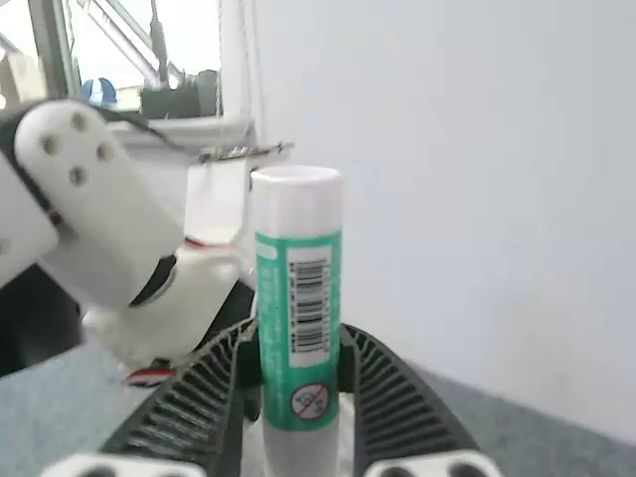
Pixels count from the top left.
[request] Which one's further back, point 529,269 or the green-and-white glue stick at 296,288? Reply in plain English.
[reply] Point 529,269 is further away.
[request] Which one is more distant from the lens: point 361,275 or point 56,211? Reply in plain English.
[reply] Point 361,275 sits farther back.
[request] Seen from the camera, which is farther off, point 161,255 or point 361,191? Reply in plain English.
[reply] Point 361,191 is the more distant one.
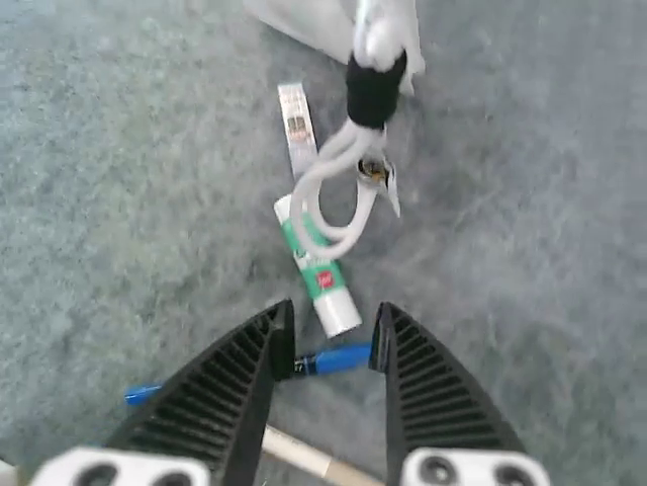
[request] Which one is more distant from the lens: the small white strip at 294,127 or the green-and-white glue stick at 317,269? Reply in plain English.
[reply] The small white strip sits farther back.
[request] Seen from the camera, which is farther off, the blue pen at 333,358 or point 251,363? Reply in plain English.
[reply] The blue pen at 333,358 is the more distant one.
